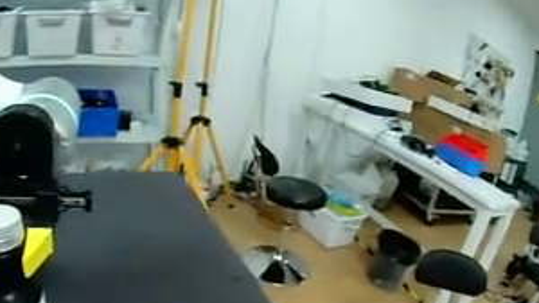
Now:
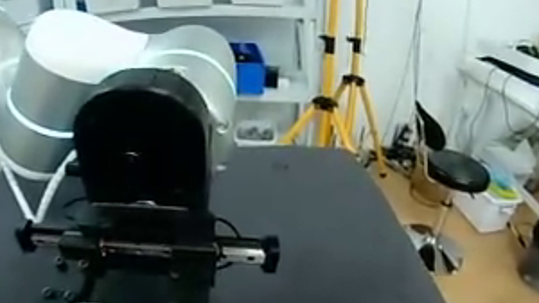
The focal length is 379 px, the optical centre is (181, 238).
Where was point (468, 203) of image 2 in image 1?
[311, 222]
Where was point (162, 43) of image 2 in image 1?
[33, 89]
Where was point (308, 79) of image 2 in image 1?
[158, 121]
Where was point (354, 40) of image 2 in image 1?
[202, 85]
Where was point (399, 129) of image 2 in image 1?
[247, 165]
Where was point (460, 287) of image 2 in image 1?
[309, 294]
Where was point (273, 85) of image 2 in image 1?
[126, 127]
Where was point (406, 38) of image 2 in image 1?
[254, 81]
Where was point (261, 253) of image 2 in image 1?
[81, 199]
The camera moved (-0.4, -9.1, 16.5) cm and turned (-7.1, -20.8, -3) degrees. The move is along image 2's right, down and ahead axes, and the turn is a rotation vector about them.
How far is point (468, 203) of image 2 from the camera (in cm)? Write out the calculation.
Match in image 1: (311, 222)
Lens distortion: too large to triangulate
Estimated depth: about 170.5 cm
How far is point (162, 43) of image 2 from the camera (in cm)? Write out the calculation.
Match in image 1: (33, 89)
Lens distortion: too large to triangulate
Estimated depth: about 31.3 cm
